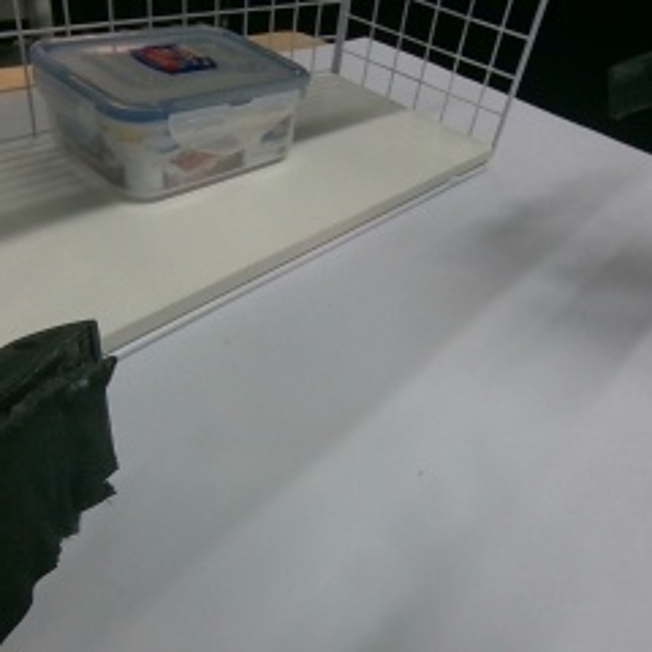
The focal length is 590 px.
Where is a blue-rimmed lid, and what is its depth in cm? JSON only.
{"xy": [169, 110], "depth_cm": 26.7}
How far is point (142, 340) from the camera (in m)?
0.237
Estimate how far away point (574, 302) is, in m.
0.319
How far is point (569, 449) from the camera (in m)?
0.238
